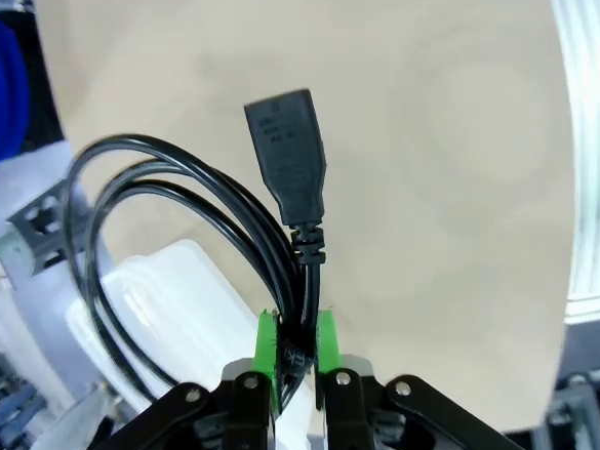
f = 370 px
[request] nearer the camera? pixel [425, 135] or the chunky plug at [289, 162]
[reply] the chunky plug at [289, 162]
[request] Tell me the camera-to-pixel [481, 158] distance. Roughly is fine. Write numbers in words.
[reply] thirty-two centimetres
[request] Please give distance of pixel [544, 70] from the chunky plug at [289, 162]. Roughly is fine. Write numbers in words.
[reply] twenty-nine centimetres
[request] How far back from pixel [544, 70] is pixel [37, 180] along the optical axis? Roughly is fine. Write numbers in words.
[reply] one hundred fifty centimetres
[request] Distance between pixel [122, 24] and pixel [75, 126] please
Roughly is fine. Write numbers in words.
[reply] sixteen centimetres
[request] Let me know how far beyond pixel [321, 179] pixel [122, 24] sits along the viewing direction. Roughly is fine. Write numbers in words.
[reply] twenty-three centimetres
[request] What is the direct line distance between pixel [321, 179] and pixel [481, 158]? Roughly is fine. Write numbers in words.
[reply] twenty-five centimetres
